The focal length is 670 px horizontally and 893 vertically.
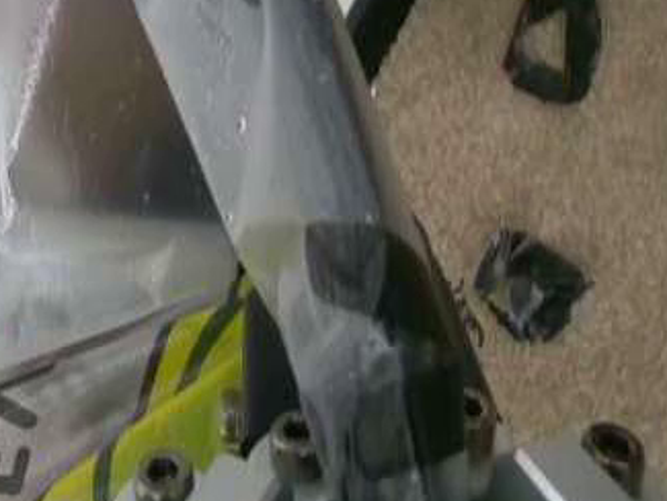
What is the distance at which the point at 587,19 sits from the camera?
0.437 metres

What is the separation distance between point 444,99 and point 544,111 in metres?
0.075

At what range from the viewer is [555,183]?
1.444 feet

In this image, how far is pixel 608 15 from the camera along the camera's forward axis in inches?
16.88

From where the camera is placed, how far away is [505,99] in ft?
1.527

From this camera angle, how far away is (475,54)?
48.3 cm

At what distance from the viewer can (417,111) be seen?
1.670 ft

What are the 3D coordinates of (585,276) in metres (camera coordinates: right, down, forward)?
(0.151, 0.012, 0.422)

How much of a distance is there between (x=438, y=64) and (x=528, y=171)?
95 millimetres

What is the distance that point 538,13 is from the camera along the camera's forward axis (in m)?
0.456

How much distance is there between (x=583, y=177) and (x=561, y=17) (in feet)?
0.266

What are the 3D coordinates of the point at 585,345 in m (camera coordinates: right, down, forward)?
(0.149, 0.043, 0.417)

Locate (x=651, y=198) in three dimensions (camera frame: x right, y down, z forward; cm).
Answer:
(18.1, -2.2, 40.4)

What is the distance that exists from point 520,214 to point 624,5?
4.39 inches

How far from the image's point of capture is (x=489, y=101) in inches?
18.63

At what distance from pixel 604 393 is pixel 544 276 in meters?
0.063

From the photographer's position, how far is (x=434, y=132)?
0.498 metres
